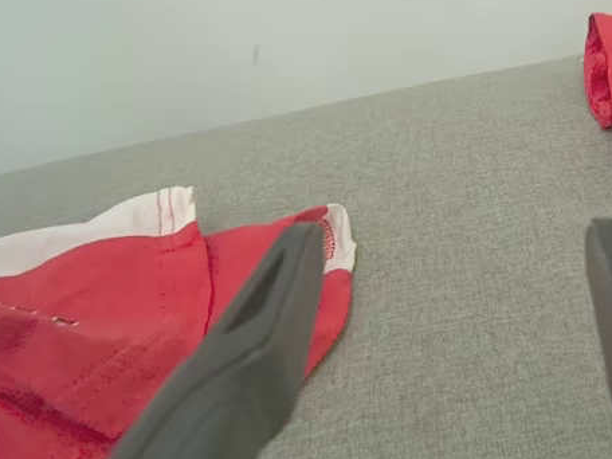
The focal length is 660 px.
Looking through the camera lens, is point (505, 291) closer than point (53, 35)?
Yes

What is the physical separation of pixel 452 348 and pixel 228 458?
152 millimetres

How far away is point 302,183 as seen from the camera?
1.126ft

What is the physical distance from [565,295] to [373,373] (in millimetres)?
73

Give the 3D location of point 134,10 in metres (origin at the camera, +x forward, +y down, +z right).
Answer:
(0.603, -0.185, -0.139)

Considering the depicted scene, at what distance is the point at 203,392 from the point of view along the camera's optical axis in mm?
82

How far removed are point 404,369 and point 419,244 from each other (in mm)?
66

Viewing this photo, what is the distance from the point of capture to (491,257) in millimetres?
250

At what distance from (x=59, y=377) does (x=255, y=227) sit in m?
0.103

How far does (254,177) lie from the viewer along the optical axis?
365mm

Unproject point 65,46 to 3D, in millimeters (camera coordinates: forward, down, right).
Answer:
(628, -157, -200)

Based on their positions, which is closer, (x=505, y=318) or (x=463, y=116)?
(x=505, y=318)

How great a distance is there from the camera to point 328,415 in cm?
21.4

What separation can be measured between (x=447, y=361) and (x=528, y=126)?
0.543ft

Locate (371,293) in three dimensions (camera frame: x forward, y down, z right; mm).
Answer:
(254, 24, 25)

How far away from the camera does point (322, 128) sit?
16.02 inches

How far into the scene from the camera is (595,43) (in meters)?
0.347

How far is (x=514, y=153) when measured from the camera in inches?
12.20

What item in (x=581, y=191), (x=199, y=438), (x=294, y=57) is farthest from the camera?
(x=294, y=57)

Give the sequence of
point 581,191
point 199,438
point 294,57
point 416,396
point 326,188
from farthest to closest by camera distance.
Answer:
point 294,57
point 326,188
point 581,191
point 416,396
point 199,438

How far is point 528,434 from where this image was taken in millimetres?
184

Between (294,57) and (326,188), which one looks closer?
(326,188)

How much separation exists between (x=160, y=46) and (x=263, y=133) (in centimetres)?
23.9
